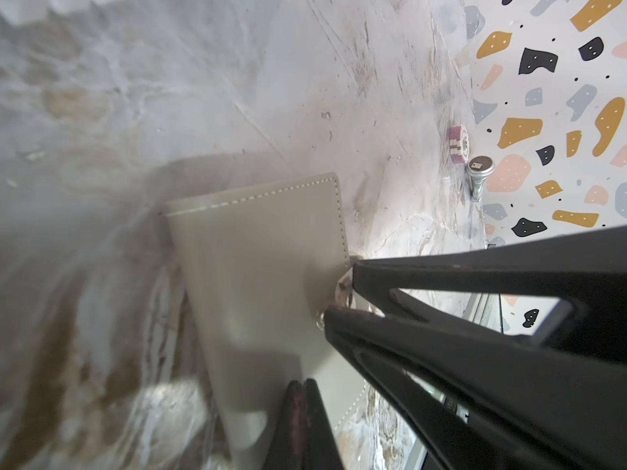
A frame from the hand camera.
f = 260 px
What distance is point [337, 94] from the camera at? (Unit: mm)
approx. 143mm
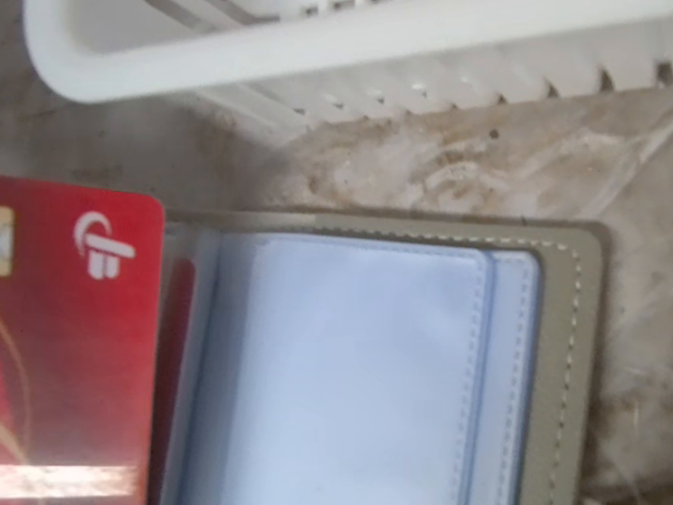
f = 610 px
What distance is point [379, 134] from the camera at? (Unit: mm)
approx. 130mm
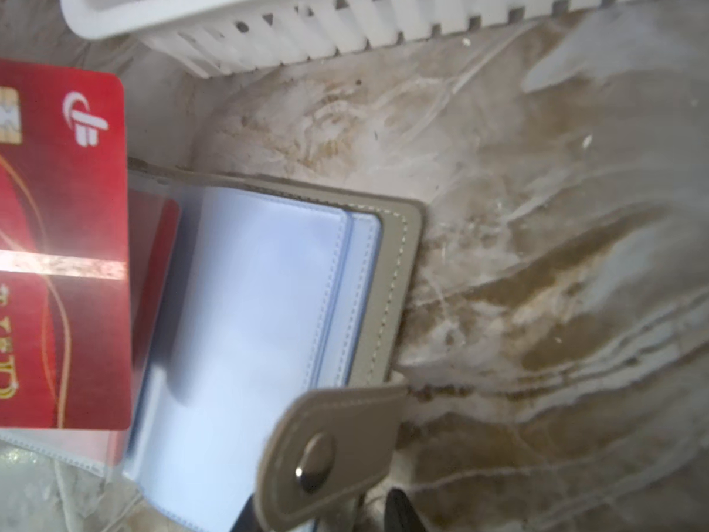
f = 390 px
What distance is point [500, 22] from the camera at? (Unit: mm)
approx. 108mm
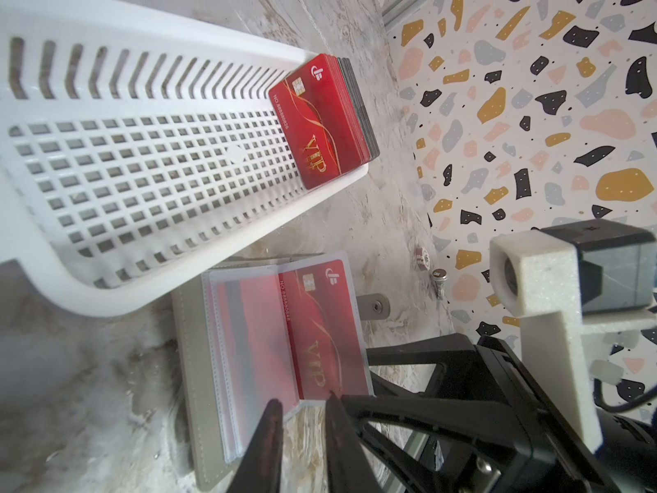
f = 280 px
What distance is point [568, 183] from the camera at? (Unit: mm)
approx. 550mm
